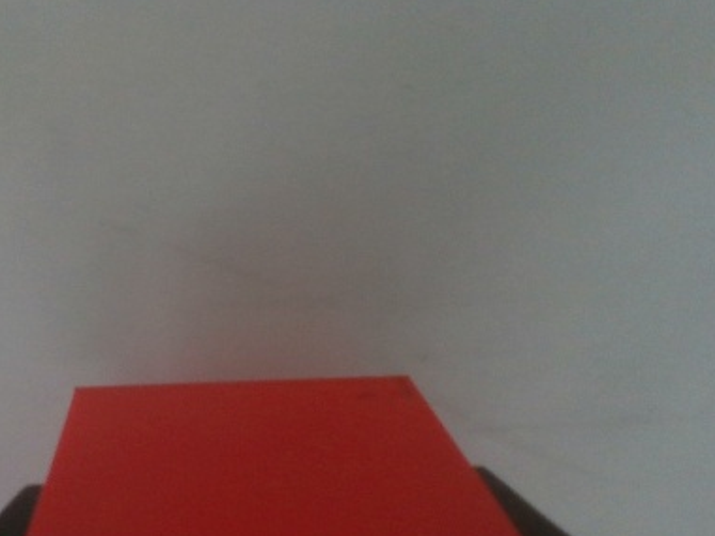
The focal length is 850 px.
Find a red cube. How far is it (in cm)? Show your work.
Pixel: (271, 529)
Edges: (32, 522), (508, 522)
Span in pixels = 508 − 32 = 476 px
Real span ≈ 5.5 cm
Distance = focal length × real span ÷ span in pixels = 850 × 5.5 ÷ 476 = 9.8 cm
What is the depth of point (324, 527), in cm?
10.0
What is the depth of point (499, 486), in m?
0.111
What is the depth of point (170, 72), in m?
0.151
